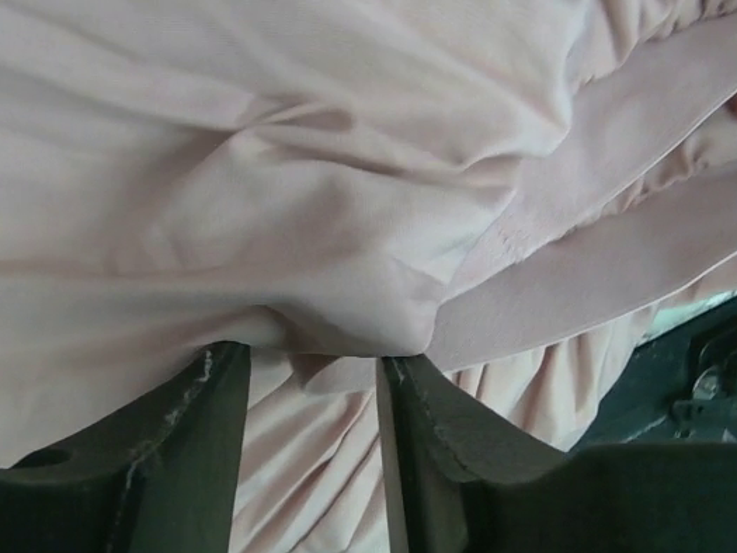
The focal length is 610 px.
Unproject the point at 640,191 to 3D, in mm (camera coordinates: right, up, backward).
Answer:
(98, 31, -222)

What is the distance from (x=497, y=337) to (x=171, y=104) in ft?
0.393

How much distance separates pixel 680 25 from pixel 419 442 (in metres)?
0.194

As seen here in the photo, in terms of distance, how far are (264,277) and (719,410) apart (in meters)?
0.403

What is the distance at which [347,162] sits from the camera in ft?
0.477

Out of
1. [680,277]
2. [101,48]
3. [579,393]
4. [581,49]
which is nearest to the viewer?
[101,48]

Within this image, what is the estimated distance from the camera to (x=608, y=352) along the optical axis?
0.270 metres

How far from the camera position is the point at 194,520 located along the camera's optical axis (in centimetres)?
8.6

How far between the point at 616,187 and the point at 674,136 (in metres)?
0.026

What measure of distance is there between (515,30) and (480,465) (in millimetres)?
121

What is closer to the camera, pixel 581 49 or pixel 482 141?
pixel 482 141

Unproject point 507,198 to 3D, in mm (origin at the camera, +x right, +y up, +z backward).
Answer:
(37, 21, -165)

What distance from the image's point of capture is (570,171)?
7.73 inches

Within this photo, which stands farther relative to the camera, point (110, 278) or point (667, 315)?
point (667, 315)

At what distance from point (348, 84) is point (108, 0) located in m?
0.055

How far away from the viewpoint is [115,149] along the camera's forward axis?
139mm

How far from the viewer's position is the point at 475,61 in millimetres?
152

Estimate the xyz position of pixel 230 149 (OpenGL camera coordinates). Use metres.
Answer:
(-0.031, 0.029, -0.136)

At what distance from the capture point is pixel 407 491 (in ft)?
0.281

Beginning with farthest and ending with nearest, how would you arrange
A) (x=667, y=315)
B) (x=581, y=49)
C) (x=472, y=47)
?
1. (x=667, y=315)
2. (x=581, y=49)
3. (x=472, y=47)

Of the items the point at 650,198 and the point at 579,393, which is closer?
the point at 650,198

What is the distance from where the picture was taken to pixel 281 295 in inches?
5.46

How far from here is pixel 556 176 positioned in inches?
7.63
